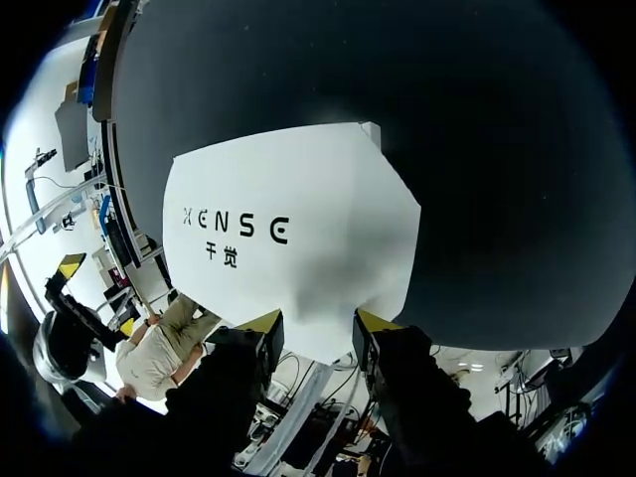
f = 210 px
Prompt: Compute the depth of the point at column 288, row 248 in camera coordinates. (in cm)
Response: 13.0 cm

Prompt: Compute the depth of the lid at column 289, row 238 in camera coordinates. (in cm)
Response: 12.9 cm

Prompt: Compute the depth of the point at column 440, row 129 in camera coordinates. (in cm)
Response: 10.4 cm

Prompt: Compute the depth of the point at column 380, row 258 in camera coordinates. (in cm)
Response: 11.2 cm

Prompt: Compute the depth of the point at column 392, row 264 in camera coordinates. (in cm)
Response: 11.1 cm

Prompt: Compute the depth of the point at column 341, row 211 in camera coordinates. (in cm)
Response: 11.3 cm

